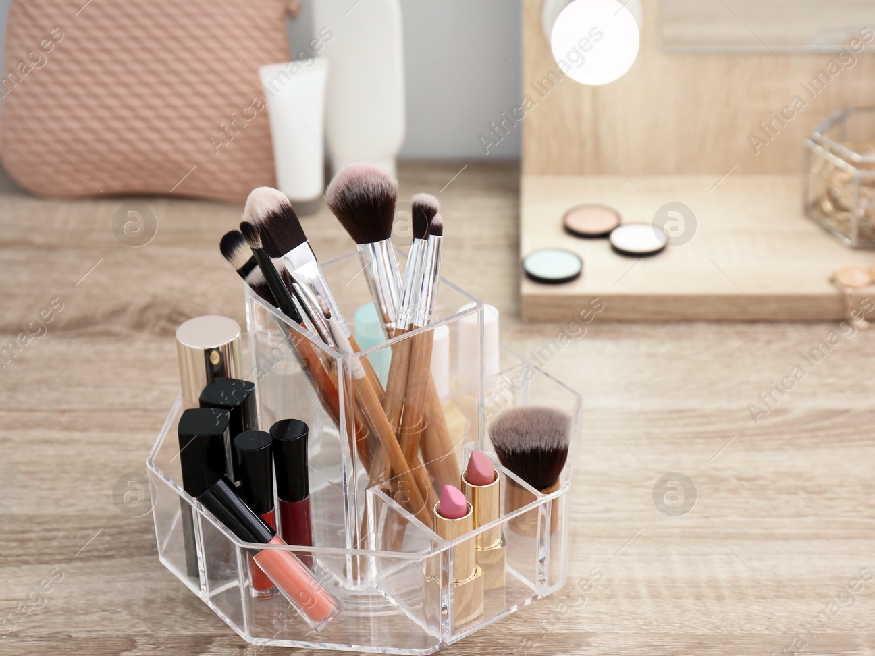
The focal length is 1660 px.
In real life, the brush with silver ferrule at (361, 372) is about 18.7 centimetres long.
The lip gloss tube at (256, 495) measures 1.5 centimetres across.
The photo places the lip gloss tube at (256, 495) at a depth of 83.6 centimetres.
